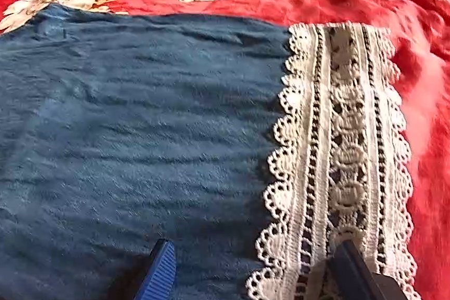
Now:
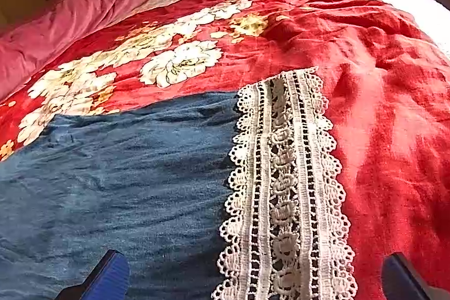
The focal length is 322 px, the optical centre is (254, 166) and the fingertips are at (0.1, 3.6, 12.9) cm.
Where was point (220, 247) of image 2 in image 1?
[261, 221]
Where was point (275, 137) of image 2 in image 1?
[340, 94]
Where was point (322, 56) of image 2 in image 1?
[381, 21]
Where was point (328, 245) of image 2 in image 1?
[393, 250]
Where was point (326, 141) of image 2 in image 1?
[396, 117]
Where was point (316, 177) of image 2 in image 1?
[387, 158]
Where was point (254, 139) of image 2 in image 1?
[310, 87]
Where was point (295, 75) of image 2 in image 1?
[365, 30]
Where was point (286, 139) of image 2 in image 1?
[354, 100]
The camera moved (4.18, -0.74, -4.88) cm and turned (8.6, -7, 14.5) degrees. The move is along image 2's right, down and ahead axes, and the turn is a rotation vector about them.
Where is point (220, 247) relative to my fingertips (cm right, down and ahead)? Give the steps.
Same point in image 1: (261, 221)
Lens distortion: small
With the camera's turn undone = (261, 221) rotated by (-8.6, 7, -14.5) degrees = (322, 264)
Shift in x = 322 - 220 = 102 px
Pixels from centre = 322 - 254 = 68 px
Depth = (focal length * move right - pixels from centre * move ahead) / shift = (322 * 4.18 - 68 * (-4.88)) / 102 = (1345.96 - (-331.84)) / 102 = 1677.8 / 102 = 16.4 cm
Right of the camera ~ -1.8 cm
Down from the camera ~ 4.3 cm
Offset = (right, down, depth) - fingertips = (-1.8, 4.3, 16.4) - (0.1, 3.6, 12.9) = (-1.9, 0.7, 3.5) cm
Would the fingertips close on that exact spot? no
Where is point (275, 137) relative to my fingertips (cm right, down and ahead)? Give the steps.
Same point in image 1: (340, 94)
Lens distortion: small
With the camera's turn undone = (340, 94) rotated by (-8.6, 7, -14.5) degrees = (365, 117)
Shift in x = 365 - 275 = 90 px
Pixels from centre = 365 - 254 = 111 px
Depth = (focal length * move right - pixels from centre * move ahead) / shift = (322 * 4.18 - 111 * (-4.88)) / 90 = (1345.96 - (-541.68)) / 90 = 1887.64 / 90 = 21.0 cm
Right of the camera = (x - centre x) * depth / focal length = (275 - 254) * 21.0 / 322 = 1.4 cm
Down from the camera = (y - centre y) * depth / focal length = (137 - 166) * 21.0 / 322 = -1.9 cm
Offset = (right, down, depth) - fingertips = (1.4, -1.9, 21.0) - (0.1, 3.6, 12.9) = (1.3, -5.5, 8.1) cm
Would the fingertips close on that exact spot? no
